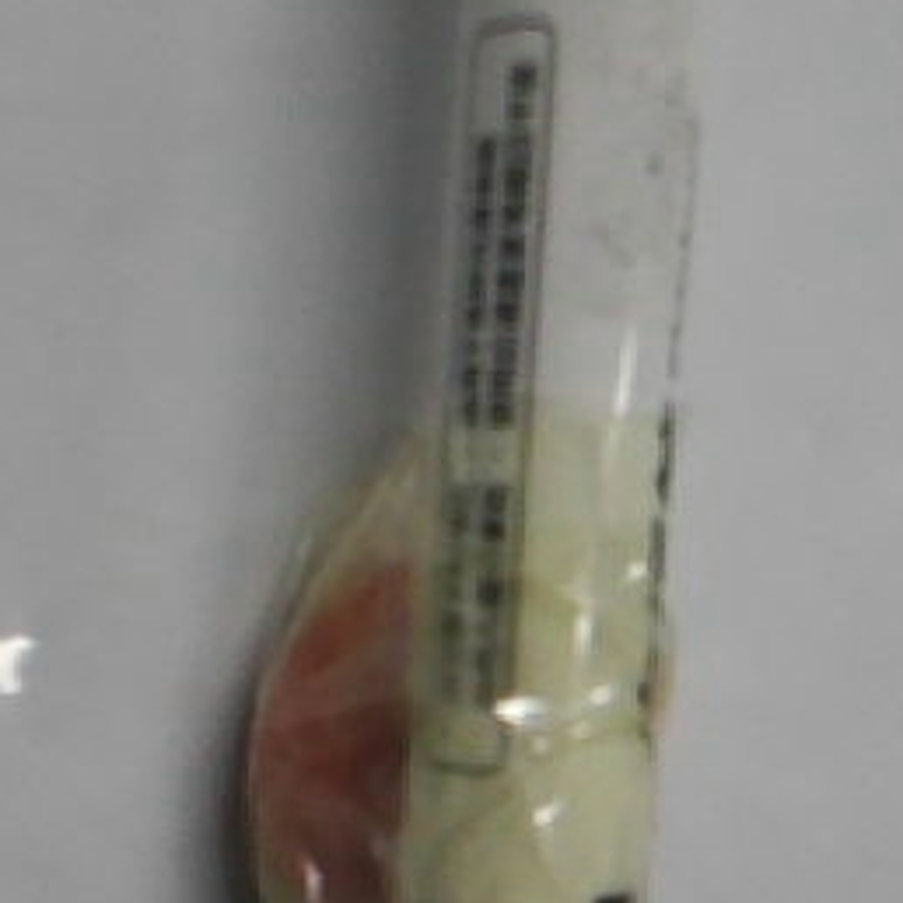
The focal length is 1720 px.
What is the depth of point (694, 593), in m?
0.142
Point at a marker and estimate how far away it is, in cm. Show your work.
Position in the image: (523, 841)
Edge pixels: (412, 727), (653, 744)
Size in pixels = √((653 - 412)² + (744 - 727)²) = 242 px
Actual size ≈ 1.5 cm
Depth = focal length · actual size / size in pixels = 1720 · 1.5 / 242 = 10.7 cm
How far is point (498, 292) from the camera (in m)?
0.103
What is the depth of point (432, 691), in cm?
10.5
